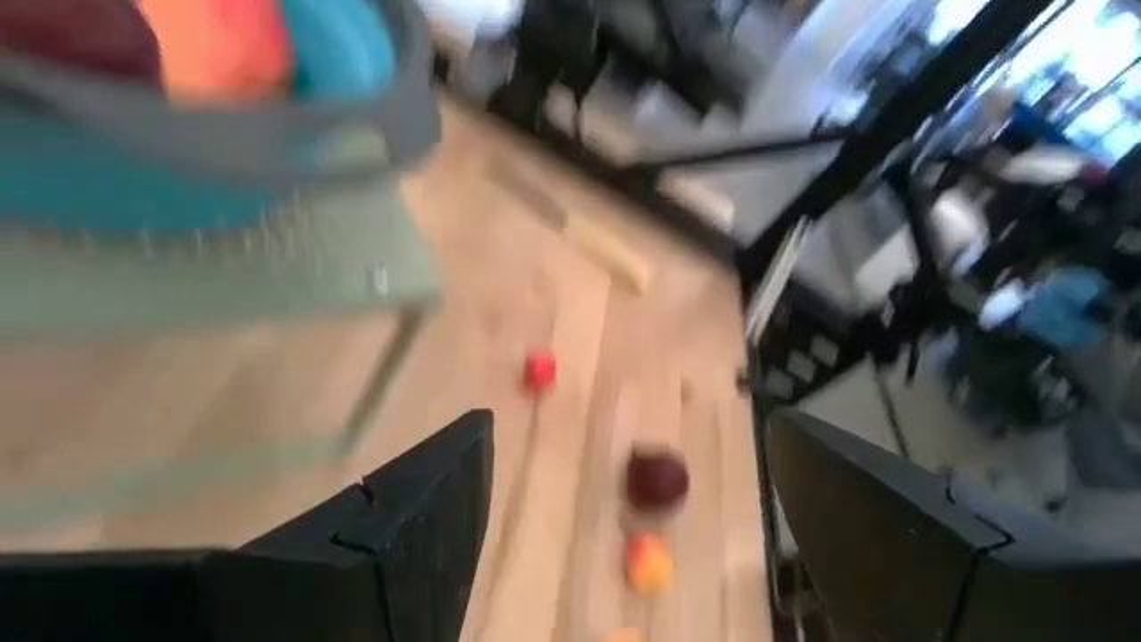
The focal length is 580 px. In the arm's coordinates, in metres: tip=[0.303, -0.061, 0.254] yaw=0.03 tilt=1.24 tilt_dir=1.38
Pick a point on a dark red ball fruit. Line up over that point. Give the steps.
Dark red ball fruit: pixel (655, 471)
Spot straight below the gripper: below the image
Offset right in the image ≈ 0.190 m
Offset up in the image ≈ 0.174 m
Image right, in the arm's axes = (cos(yaw), sin(yaw)) = (cos(0.03), sin(0.03)) = (1.000, 0.030)
Image up, in the arm's axes = (-sin(yaw), cos(yaw)) = (-0.030, 1.000)
Move = offset right · image right + offset up · image up = 0.190 · (1.000, 0.030) + 0.174 · (-0.030, 1.000) = (0.185, 0.180) m
Goal = tip + move = (0.303, -0.061) + (0.185, 0.180) = (0.488, 0.119) m
Length of the move = √(0.185² + 0.180²) = 0.258 m
Lined up before the move (within 0.02 m)? 0.258 ≥ 0.02, so no
